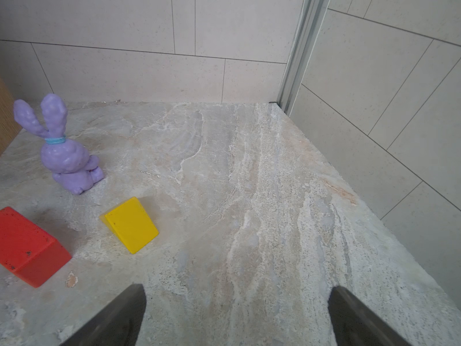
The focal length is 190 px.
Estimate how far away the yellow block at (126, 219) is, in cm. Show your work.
Physical size ≈ 4.2 cm
Edge pixels: (116, 205), (145, 244)
Size in the image = sqrt((145 - 116)^2 + (244 - 205)^2) = 49 px
Distance = focal length * physical size / size in the image = 190 * 4.2 / 49 = 16.3 cm
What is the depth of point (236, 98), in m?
0.450
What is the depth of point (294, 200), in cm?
25.8
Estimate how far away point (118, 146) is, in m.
0.285
